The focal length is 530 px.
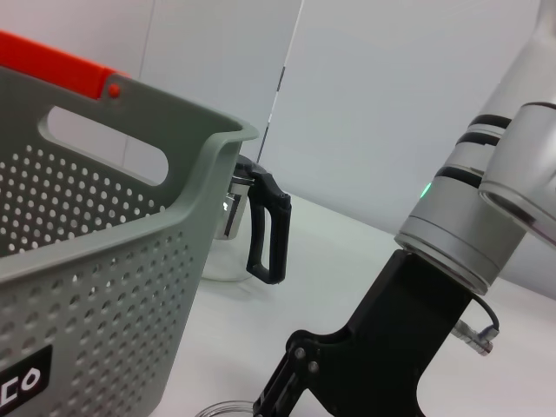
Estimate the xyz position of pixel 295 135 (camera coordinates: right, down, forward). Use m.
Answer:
(0.041, -0.134, 0.921)

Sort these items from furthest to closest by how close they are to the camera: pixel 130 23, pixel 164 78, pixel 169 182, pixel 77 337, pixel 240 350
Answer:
pixel 164 78 → pixel 130 23 → pixel 240 350 → pixel 169 182 → pixel 77 337

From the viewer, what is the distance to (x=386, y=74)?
84.6 cm

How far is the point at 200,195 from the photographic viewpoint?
0.254 meters

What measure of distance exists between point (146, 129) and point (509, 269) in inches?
28.05

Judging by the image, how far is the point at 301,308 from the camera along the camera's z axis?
0.543 meters

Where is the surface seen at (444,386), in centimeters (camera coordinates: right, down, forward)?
(15.6, 15.8, 48.5)

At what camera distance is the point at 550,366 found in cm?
59.2

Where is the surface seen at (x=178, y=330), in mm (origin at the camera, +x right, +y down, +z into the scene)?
(-56, 71, 317)

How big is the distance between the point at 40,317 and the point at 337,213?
0.753m

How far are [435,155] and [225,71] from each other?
36.3 cm

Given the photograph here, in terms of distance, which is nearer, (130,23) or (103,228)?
(103,228)

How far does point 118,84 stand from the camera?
14.08 inches

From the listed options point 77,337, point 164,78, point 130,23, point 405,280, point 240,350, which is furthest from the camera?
point 164,78

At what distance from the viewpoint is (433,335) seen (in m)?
0.293

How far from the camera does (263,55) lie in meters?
0.825

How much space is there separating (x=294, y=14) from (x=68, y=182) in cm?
58.7

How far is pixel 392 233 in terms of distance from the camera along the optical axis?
36.01 inches

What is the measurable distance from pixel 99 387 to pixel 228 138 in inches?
5.19

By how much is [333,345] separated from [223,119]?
0.148 m

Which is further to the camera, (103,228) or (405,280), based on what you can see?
(103,228)

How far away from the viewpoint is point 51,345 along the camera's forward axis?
0.662 ft

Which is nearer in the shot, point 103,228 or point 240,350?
point 103,228
